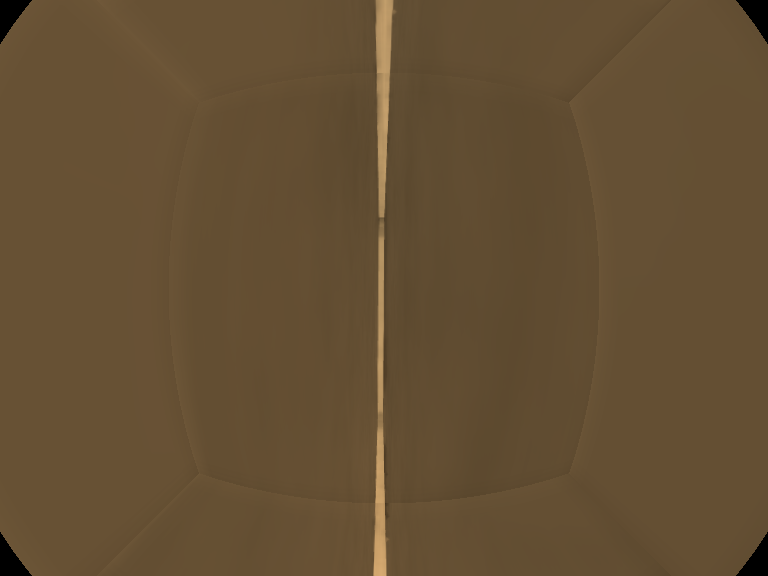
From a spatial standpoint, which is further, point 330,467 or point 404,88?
point 404,88

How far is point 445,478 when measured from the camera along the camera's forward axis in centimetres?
11.8

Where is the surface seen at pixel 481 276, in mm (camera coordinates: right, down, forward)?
(33, -4, 90)

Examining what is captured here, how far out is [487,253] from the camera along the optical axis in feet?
0.276

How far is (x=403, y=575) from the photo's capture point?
243mm

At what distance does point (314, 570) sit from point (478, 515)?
104 mm

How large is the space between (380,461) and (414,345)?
2552mm

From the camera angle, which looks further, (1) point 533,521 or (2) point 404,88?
(2) point 404,88

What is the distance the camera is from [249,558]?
0.042 m

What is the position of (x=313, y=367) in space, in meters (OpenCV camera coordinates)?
(-0.037, 0.042, 0.138)

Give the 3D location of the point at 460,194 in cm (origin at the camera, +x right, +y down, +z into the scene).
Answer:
(3.3, -4.1, 11.2)

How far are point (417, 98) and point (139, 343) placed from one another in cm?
28.8

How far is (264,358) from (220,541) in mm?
55

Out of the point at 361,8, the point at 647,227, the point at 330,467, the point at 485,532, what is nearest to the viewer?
the point at 647,227

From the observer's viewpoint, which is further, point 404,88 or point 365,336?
point 365,336

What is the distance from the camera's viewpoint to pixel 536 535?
36 millimetres

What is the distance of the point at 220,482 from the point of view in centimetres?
4.3

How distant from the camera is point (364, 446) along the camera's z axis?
54.6cm

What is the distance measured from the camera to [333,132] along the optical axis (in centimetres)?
17.5

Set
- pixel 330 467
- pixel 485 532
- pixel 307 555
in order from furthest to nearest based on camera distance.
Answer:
pixel 330 467 → pixel 307 555 → pixel 485 532

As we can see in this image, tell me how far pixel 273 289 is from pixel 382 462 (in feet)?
8.923

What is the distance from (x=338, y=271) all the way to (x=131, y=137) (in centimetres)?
20.3

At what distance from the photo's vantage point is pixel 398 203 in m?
0.548
